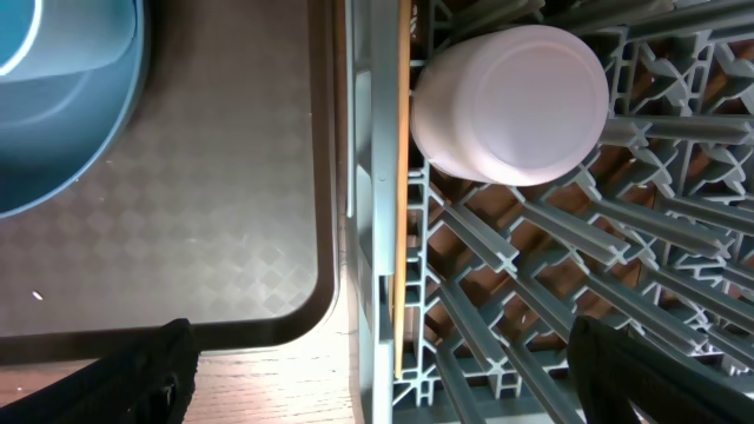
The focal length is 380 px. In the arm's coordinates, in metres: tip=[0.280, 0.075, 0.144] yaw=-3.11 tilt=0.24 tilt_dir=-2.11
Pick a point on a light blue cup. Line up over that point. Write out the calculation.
Light blue cup: pixel (66, 37)
Going straight down, the gripper lands at: (345, 220)
Gap right in the picture ≈ -0.105 m
Gap up in the picture ≈ 0.085 m
Picture right, in the arm's axes = (cos(yaw), sin(yaw)) = (cos(-3.11), sin(-3.11)) = (-1.000, -0.032)
Picture up, in the arm's axes = (-sin(yaw), cos(yaw)) = (0.032, -1.000)
Move = gap right × picture right + gap up × picture up = -0.105 × (-1.000, -0.032) + 0.085 × (0.032, -1.000) = (0.108, -0.082) m
Goal = tip + move = (0.280, 0.075) + (0.108, -0.082) = (0.388, -0.007) m
Length of the move = √(0.108² + (-0.082)²) = 0.136 m
Lined up to begin with (within 0.02 m)? 0.136 ≥ 0.02, so no
